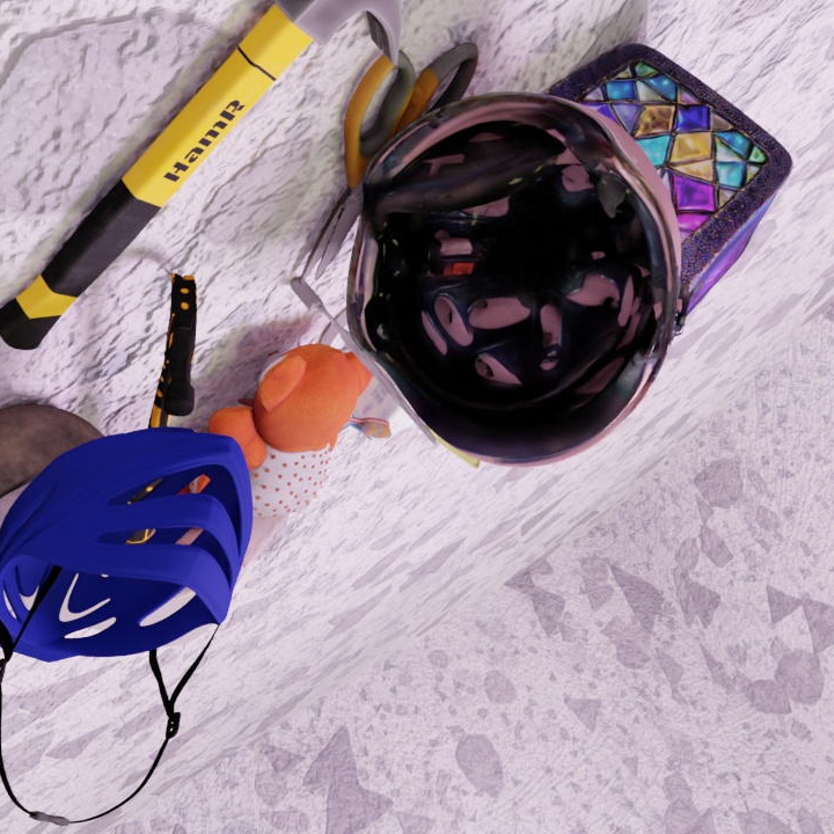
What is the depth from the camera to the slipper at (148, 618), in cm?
107.4
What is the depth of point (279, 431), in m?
0.891
